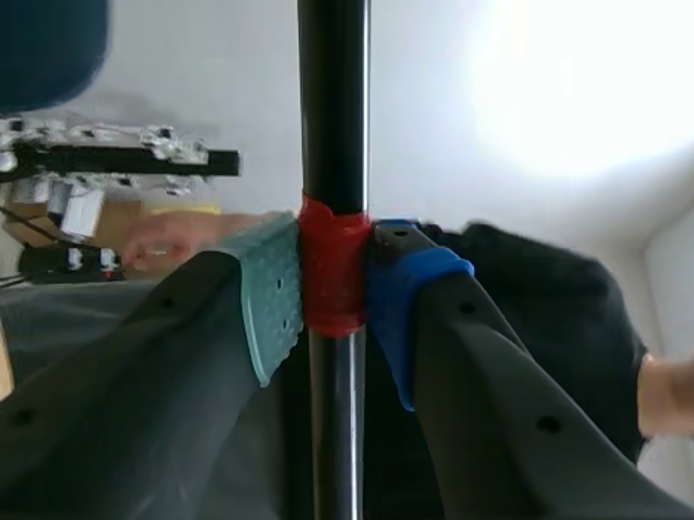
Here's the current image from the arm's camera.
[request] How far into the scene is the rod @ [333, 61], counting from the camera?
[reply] 0.1 m
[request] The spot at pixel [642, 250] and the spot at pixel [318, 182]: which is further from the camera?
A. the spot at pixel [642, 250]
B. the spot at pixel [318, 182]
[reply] A
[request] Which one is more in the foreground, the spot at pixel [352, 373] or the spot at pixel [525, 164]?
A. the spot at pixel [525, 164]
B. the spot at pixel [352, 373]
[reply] B
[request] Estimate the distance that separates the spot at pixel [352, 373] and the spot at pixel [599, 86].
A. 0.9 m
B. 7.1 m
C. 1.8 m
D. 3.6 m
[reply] C
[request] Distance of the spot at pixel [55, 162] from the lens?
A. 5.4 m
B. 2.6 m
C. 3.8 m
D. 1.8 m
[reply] D
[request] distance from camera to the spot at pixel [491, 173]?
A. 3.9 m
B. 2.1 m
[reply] B
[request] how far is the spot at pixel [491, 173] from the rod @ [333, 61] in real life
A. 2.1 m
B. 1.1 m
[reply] A
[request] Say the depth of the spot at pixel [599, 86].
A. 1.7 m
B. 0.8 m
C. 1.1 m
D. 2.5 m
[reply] A
